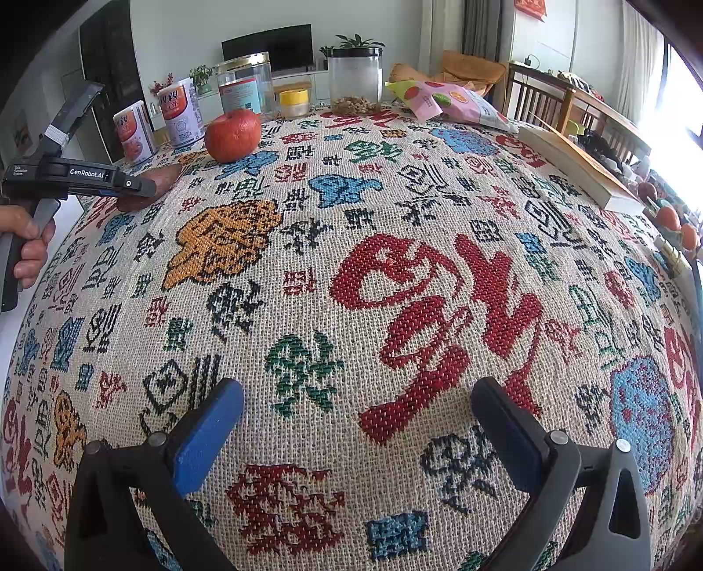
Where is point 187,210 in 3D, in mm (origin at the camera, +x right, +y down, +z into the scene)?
(-151, -83, 200)

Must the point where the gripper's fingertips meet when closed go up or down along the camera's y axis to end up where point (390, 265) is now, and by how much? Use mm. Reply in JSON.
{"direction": "up", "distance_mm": 57}

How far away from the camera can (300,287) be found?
143 millimetres

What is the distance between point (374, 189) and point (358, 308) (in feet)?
0.381

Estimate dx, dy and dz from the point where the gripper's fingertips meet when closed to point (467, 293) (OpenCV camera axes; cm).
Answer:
(5.9, -4.1, 0.8)

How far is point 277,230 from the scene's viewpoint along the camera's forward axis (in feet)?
0.555

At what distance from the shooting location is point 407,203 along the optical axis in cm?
17.8

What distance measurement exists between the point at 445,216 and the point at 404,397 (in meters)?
0.124

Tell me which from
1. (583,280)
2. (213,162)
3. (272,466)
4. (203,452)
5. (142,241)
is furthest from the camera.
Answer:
(213,162)

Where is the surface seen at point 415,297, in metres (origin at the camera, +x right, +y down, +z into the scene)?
(0.031, -0.002, 0.136)

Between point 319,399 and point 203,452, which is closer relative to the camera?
point 203,452

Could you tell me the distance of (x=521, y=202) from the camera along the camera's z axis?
0.187 m

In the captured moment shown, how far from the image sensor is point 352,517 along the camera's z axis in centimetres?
7.7

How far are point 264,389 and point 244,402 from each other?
0.037ft

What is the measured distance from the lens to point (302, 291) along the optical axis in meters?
0.141

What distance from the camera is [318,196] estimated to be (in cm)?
19.6

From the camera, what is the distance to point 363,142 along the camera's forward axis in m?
0.264

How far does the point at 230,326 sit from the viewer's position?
0.421 feet

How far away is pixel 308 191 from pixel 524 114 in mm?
2179

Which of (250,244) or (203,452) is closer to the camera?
(203,452)

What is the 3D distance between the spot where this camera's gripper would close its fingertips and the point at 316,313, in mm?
37

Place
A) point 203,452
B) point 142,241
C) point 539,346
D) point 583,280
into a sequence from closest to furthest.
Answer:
point 203,452 < point 539,346 < point 583,280 < point 142,241

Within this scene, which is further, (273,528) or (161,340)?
(161,340)

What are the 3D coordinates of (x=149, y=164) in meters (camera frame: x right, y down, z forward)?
(-0.340, -0.228, 0.306)

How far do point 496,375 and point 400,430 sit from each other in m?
0.052

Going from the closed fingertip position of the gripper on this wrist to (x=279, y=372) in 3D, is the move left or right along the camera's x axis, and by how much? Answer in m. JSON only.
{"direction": "left", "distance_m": 0.035}

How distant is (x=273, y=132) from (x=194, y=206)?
7.19 inches
